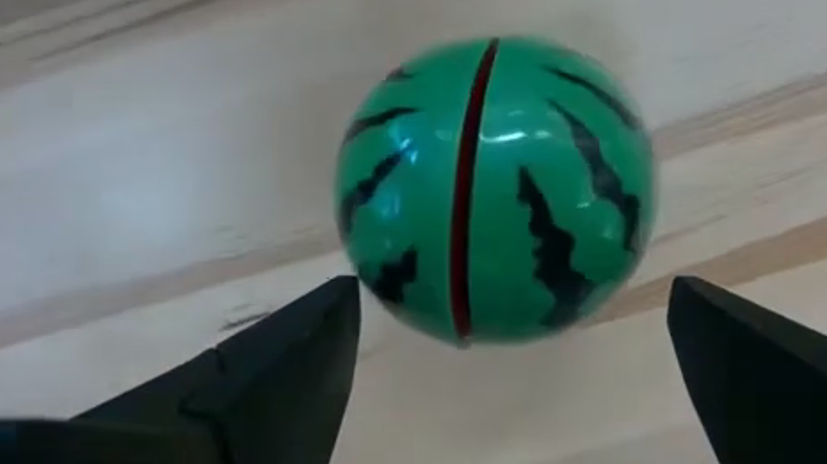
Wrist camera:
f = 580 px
Edge to edge, the dark green striped melon ball spans 57mm.
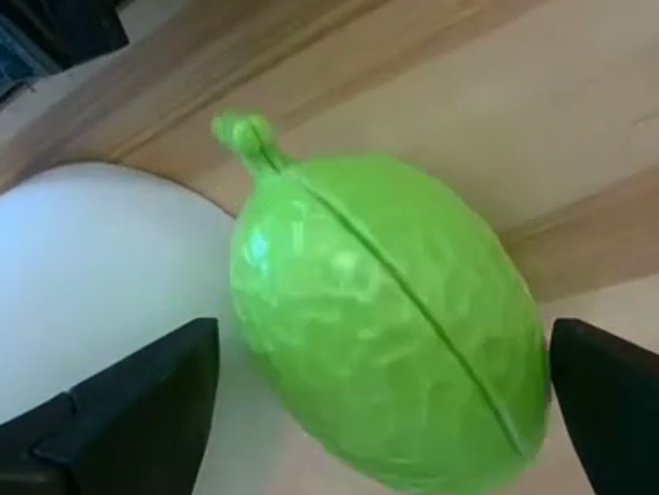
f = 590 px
Edge to edge, the green fruit spans 50mm.
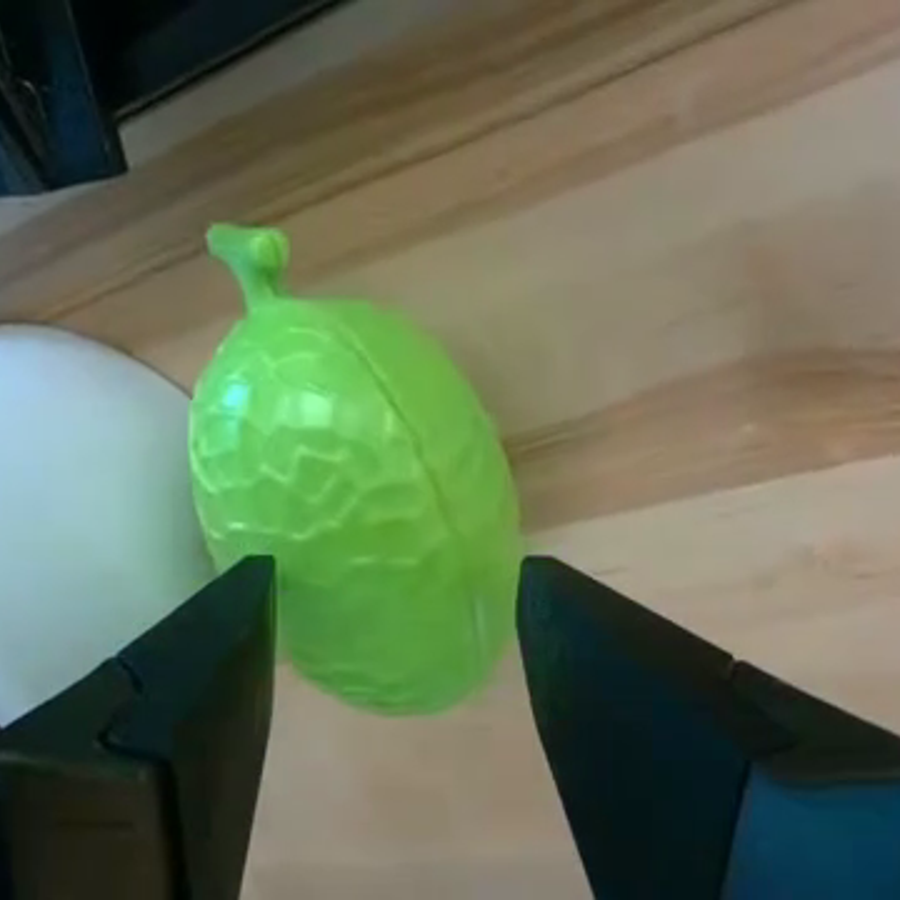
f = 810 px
Edge to edge, the light green toy fruit spans 48mm.
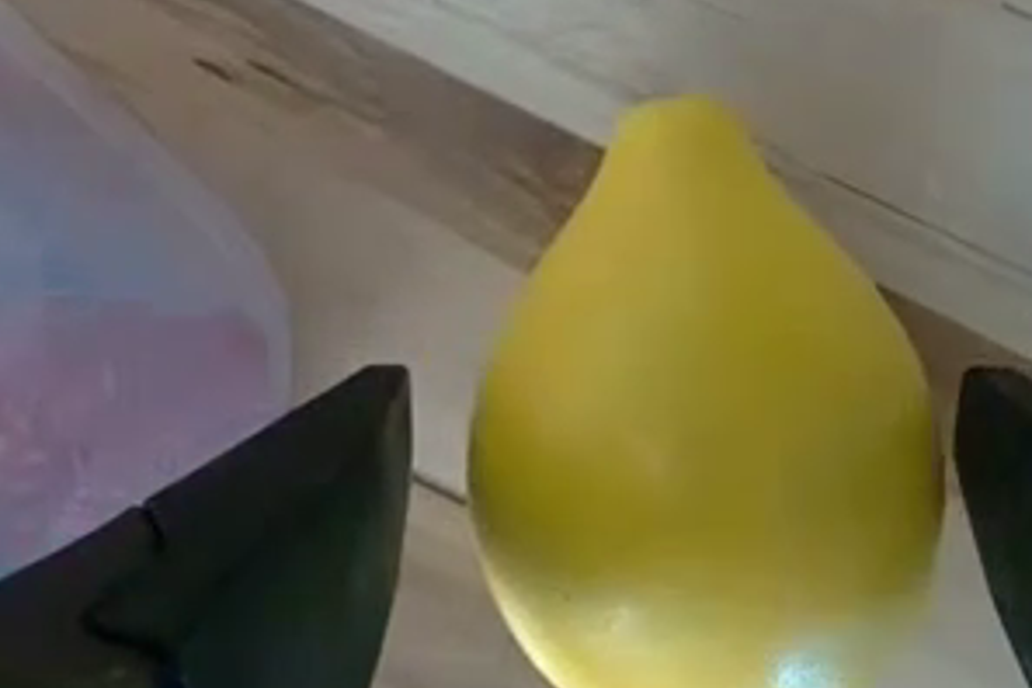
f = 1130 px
Edge to edge, the yellow lemon spans 45mm.
